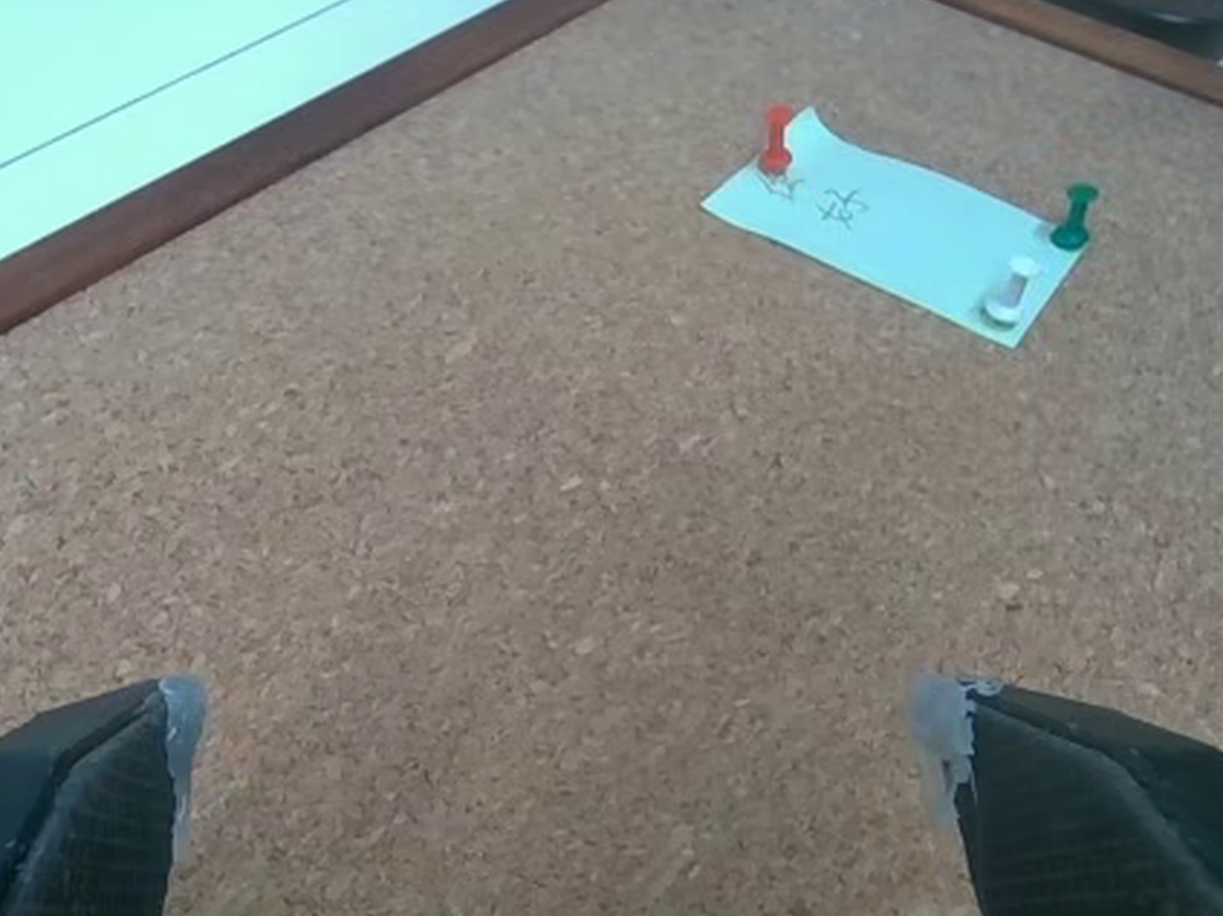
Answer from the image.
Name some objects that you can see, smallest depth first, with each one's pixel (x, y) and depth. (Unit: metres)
1. white push pin: [1004, 307]; 0.239 m
2. light blue paper note: [926, 238]; 0.259 m

